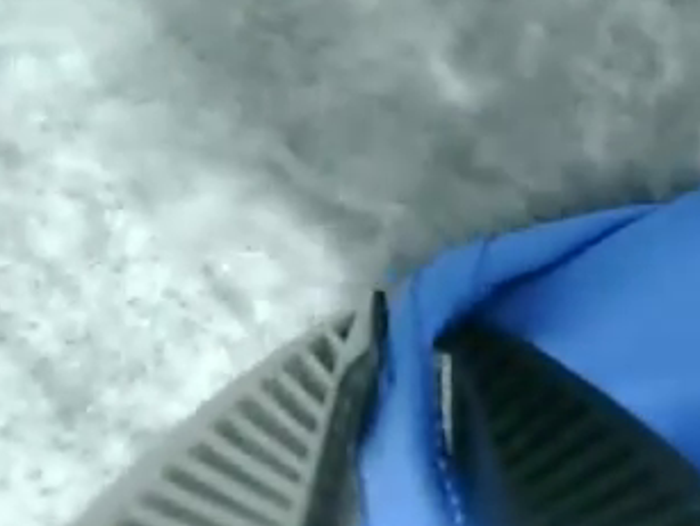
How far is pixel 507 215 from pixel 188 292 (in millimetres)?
42

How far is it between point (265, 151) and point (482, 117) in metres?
0.026

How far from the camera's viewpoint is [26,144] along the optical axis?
12.0cm

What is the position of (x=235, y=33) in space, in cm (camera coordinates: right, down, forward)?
(-1.3, -2.5, 11.4)

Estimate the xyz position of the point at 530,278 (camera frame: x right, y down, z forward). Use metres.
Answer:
(0.023, 0.002, 0.130)

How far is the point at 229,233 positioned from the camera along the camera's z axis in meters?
0.131

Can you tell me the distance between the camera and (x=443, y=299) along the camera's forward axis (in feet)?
0.410

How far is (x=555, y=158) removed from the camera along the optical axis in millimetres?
129

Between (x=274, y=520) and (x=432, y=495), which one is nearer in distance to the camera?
(x=274, y=520)

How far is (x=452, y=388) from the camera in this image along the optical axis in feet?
0.390

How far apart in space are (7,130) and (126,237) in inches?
0.76

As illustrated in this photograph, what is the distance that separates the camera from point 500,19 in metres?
0.115

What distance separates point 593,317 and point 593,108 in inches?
1.03

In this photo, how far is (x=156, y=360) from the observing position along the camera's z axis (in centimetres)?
14.3

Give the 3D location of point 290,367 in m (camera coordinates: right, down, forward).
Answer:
(-0.006, 0.011, 0.114)

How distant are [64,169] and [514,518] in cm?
6.5

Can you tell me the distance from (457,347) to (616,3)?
0.044 meters

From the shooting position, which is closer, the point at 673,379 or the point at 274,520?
the point at 274,520

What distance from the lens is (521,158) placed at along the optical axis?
128mm

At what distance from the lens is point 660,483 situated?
94 millimetres
